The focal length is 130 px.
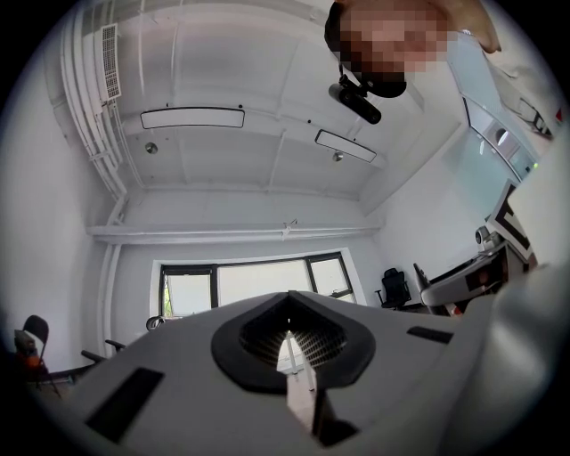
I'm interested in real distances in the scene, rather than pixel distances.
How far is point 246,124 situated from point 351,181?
2754 mm

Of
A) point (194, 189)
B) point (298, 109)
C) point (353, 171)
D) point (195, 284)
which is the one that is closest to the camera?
point (298, 109)

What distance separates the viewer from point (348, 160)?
2.61 metres

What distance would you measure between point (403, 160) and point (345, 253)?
254.8 centimetres

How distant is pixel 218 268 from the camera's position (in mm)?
2073

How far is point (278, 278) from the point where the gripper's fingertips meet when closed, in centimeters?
240.3

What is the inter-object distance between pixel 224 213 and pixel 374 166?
3.56 metres

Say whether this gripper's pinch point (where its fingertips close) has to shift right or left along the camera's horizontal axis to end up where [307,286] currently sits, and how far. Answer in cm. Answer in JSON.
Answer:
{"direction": "right", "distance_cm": 39.5}

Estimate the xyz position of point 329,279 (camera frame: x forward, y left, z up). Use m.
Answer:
(2.603, -0.876, -1.075)

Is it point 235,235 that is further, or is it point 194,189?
point 194,189

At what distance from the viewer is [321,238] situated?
265.9 cm

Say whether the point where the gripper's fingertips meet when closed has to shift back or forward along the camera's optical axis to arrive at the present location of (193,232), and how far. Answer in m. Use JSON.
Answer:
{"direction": "forward", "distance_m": 1.329}

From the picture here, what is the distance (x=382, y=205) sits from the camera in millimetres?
2953

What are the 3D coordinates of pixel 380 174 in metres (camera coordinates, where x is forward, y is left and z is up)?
(2.901, -2.410, 1.366)

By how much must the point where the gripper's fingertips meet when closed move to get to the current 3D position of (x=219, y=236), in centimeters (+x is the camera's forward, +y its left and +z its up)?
(160.1, 91.9, -7.2)

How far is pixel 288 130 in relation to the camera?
71.12 inches

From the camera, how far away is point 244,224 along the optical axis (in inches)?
67.41

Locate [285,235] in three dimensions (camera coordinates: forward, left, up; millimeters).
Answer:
(2037, 18, -127)

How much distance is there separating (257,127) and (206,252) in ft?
6.59

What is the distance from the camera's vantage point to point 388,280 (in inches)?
95.89

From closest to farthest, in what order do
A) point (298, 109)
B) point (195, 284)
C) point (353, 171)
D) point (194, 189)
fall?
point (298, 109) → point (195, 284) → point (194, 189) → point (353, 171)

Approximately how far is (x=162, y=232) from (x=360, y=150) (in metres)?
3.04

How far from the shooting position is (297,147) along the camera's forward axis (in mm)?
2193

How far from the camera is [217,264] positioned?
2059 mm

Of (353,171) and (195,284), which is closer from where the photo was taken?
(195,284)

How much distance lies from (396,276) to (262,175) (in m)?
3.54
